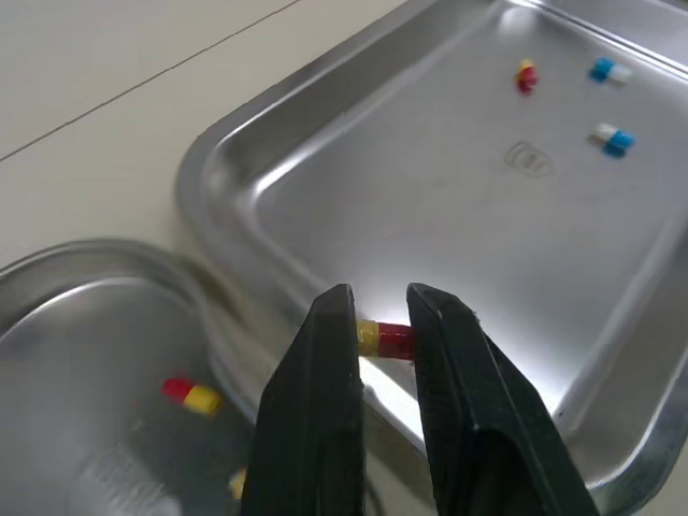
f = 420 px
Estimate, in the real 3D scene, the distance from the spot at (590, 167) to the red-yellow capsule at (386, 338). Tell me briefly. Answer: About 18.1 centimeters.
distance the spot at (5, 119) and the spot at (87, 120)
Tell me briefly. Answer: About 3.8 centimeters, straight-line.
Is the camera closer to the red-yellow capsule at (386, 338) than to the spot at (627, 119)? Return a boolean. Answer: True
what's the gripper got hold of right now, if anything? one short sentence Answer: It's holding a small red and yellow capsule between its jaws.
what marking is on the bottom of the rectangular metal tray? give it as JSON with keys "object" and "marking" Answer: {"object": "rectangular metal tray", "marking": "small oval stamp"}
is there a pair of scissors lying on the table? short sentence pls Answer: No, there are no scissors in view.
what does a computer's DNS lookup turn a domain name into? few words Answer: An IP address
